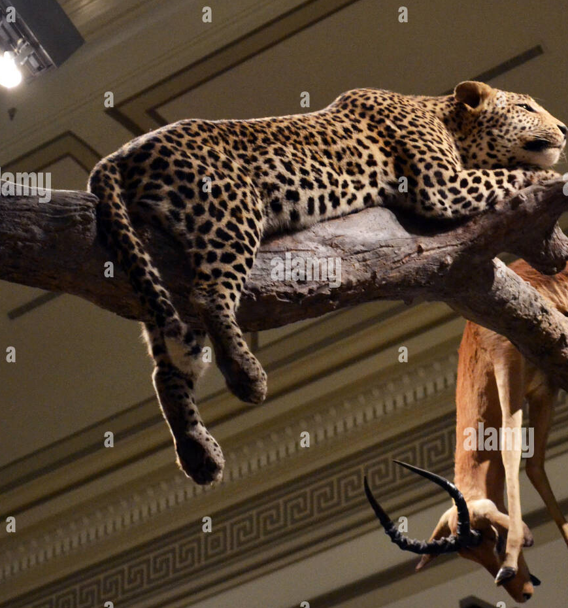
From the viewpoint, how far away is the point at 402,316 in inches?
367

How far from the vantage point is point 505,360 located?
13.3 ft

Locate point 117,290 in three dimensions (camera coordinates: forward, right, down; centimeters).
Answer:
(276, -34, -3)

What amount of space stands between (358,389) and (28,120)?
3.12m

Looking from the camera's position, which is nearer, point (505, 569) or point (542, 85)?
point (505, 569)

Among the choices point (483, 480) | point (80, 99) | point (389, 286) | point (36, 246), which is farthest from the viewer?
point (80, 99)

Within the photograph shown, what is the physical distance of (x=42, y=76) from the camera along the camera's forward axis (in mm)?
9611

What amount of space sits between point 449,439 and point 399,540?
5425 millimetres

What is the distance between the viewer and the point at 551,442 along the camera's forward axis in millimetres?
8226

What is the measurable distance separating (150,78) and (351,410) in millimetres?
2745

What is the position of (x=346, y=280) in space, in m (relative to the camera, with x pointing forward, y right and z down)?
(3.04, 0.14, -0.05)

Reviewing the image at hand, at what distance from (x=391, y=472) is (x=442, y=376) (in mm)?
735

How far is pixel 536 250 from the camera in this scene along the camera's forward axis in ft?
11.4

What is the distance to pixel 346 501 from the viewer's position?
9.08m

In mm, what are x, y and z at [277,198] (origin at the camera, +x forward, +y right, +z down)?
(3018, -15, -237)

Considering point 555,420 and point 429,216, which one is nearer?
point 429,216

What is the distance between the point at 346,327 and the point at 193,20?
2412mm

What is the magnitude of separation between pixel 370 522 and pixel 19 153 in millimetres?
3821

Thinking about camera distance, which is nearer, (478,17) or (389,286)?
(389,286)

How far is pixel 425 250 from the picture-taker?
3.24 meters

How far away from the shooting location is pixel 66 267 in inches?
107

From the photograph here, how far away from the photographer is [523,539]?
3.73 meters

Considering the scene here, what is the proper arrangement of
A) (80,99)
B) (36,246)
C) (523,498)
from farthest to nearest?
(80,99), (523,498), (36,246)
